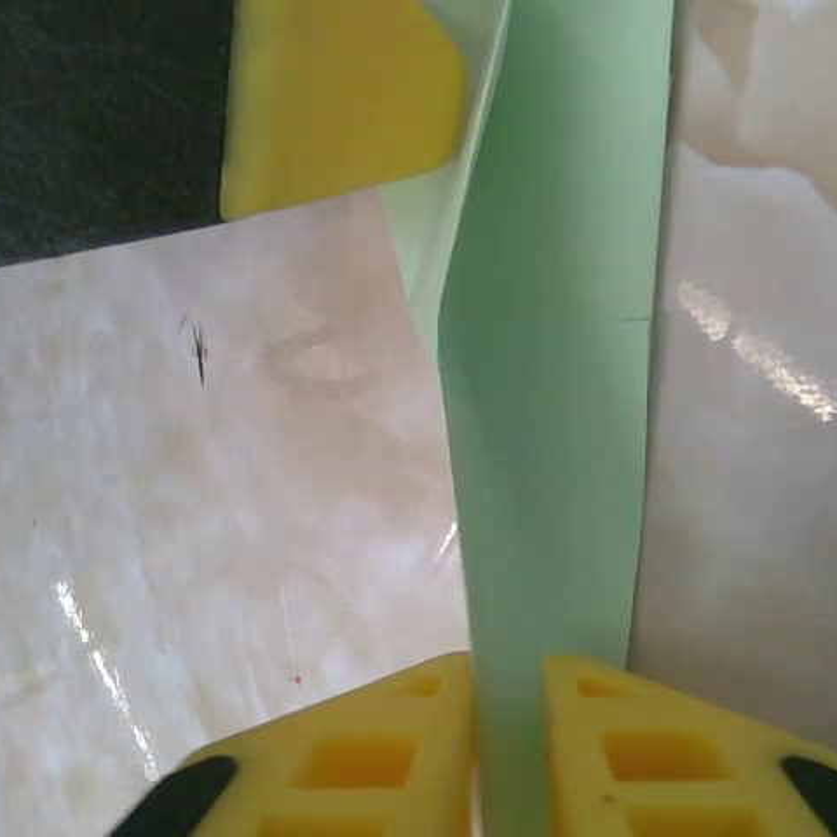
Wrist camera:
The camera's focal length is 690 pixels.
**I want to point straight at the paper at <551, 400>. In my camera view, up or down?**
up

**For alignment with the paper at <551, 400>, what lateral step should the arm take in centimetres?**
right: 0.6 centimetres

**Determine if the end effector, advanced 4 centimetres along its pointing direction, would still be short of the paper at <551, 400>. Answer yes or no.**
no

